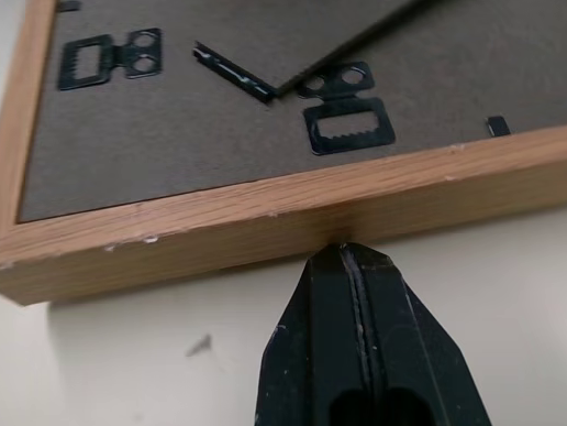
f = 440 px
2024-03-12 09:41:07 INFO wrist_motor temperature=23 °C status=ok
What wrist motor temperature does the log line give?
23 °C
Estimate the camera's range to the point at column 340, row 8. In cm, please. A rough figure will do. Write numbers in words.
Thirteen centimetres
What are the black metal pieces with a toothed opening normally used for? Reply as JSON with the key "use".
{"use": "hanging a picture frame on a wall"}
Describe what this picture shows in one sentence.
A dark gripper points at the edge of a wooden picture frame lying face down on a white surface, with its dark backing board and black metal hardware showing.
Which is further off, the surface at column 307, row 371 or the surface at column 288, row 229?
The surface at column 288, row 229
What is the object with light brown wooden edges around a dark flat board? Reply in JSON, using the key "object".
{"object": "the back of a picture frame"}
